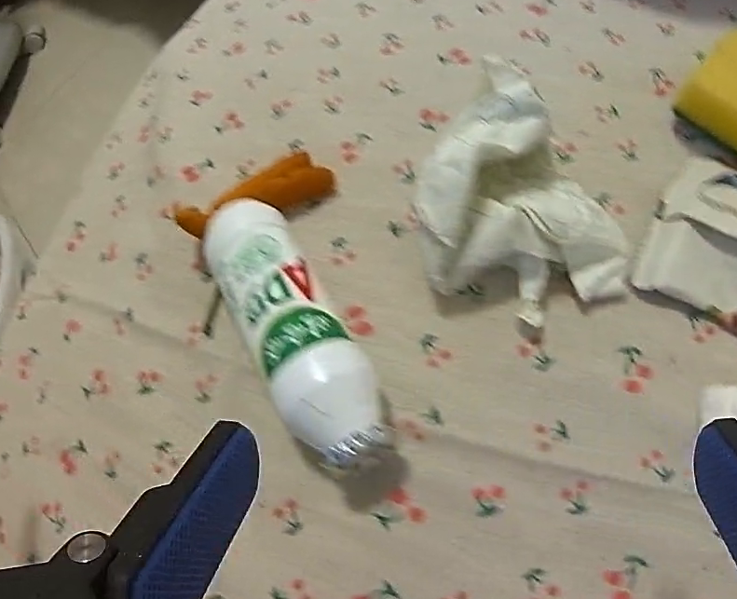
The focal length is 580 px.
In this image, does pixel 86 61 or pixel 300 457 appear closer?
pixel 300 457

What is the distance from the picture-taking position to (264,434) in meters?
0.22

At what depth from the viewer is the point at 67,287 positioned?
29.1 centimetres

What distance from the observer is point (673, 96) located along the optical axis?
24.5 cm

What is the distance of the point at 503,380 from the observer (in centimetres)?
20.6

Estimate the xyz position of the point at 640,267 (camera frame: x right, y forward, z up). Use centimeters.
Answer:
(10.7, 20.9, 1.2)

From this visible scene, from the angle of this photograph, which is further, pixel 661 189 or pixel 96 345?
pixel 96 345

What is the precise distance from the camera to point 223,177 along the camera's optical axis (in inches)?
11.21

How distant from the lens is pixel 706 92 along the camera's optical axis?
20.5 cm

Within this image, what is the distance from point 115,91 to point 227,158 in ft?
2.52

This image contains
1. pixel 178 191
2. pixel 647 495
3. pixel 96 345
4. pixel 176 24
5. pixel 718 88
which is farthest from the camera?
pixel 176 24

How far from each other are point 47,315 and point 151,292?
0.265 ft

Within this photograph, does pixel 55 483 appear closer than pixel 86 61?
Yes

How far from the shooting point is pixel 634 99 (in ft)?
0.82

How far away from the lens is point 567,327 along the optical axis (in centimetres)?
20.9

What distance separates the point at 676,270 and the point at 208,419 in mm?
196

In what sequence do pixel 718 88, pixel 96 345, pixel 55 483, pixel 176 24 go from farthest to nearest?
pixel 176 24 → pixel 96 345 → pixel 55 483 → pixel 718 88

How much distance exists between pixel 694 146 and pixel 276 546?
24.9 centimetres

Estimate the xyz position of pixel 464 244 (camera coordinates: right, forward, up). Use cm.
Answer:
(3.4, 20.5, 2.0)

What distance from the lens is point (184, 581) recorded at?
8.2 cm

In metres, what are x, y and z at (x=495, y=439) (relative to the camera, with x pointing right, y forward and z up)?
(0.044, 0.197, -0.050)

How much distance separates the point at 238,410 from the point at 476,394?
9.5 centimetres

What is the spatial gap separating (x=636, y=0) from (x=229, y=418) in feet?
1.03
